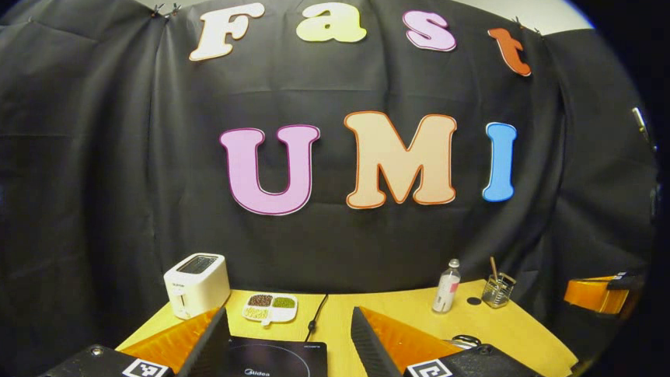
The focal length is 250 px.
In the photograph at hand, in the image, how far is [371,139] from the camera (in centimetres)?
67.1

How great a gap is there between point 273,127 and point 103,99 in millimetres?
588

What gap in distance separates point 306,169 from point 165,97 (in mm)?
602

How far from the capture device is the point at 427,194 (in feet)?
2.286

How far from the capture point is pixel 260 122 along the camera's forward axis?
2.262 feet

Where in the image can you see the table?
(516, 332)

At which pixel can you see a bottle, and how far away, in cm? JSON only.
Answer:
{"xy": [446, 288], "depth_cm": 59.4}

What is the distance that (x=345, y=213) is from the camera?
71.3cm

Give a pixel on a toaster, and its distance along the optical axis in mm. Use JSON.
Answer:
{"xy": [197, 284], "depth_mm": 516}

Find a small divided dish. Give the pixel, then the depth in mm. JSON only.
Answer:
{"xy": [270, 306], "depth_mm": 644}

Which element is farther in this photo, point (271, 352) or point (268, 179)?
point (268, 179)

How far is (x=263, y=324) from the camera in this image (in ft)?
1.804

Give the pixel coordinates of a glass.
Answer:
[497, 292]

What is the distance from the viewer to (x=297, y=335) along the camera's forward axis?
532mm

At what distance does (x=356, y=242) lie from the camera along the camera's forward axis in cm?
72.5

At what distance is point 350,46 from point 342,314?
908 millimetres

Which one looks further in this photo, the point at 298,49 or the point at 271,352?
the point at 298,49

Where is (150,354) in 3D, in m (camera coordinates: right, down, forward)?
(-0.073, 0.080, 0.059)

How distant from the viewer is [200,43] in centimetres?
66.7

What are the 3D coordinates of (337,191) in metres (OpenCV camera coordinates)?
(0.008, 0.010, 0.706)

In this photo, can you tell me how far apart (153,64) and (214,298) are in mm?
999

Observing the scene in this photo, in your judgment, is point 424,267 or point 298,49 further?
point 424,267
